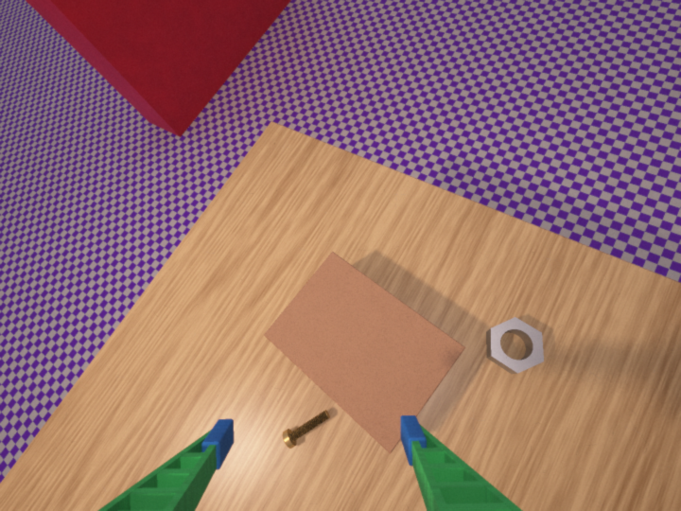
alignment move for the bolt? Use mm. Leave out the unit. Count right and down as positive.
-22, 86
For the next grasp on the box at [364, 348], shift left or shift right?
right
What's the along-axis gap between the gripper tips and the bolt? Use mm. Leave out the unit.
156
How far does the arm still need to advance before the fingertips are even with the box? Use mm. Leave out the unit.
131
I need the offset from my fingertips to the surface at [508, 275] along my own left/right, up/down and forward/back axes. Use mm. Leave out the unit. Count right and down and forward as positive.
165, -44, 181
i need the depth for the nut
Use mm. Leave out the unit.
281
